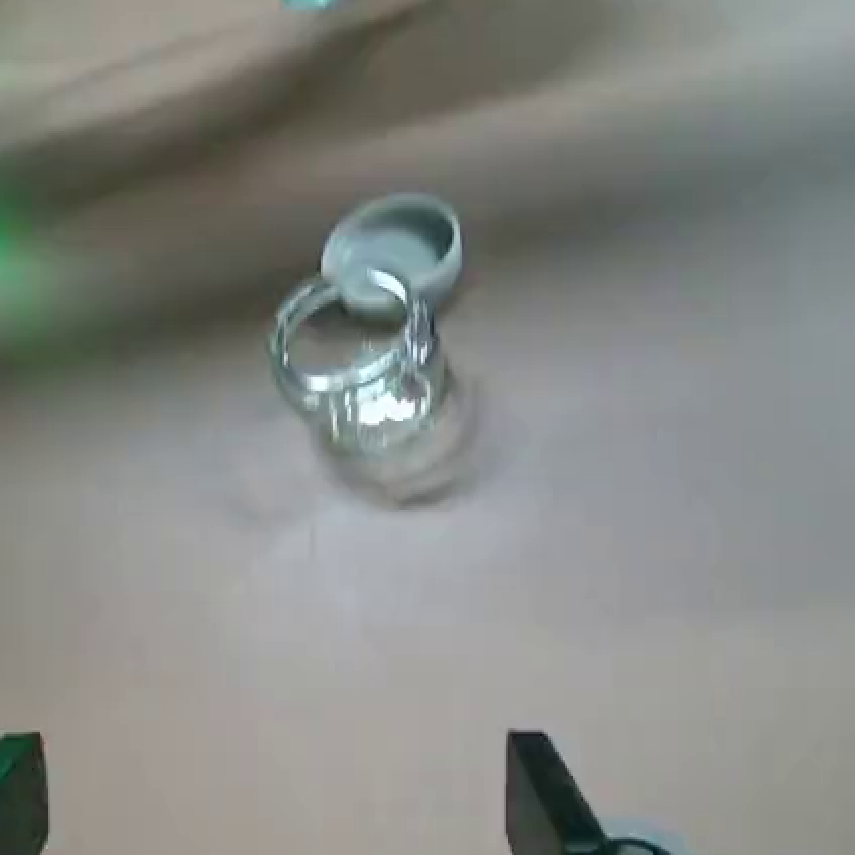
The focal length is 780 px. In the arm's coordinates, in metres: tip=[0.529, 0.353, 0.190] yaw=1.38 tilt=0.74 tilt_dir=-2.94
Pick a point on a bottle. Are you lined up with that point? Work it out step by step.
Bottle: pixel (363, 394)
Going straight down, the gripper lands at: (463, 836)
Gap right in the image ≈ -0.024 m
Gap up in the image ≈ 0.196 m
Image right, in the arm's axes = (cos(yaw), sin(yaw)) = (cos(1.38), sin(1.38)) = (0.190, 0.982)
Image up, in the arm's axes = (-sin(yaw), cos(yaw)) = (-0.982, 0.190)
Move = gap right × image right + gap up × image up = -0.024 × (0.190, 0.982) + 0.196 × (-0.982, 0.190) = (-0.197, 0.014) m
Target = tip + move = (0.529, 0.353) + (-0.197, 0.014) = (0.332, 0.367) m
Distance to move = √((-0.197)² + 0.014²) = 0.197 m
Lined up (within 0.02 m)? 0.197 ≥ 0.02, so no
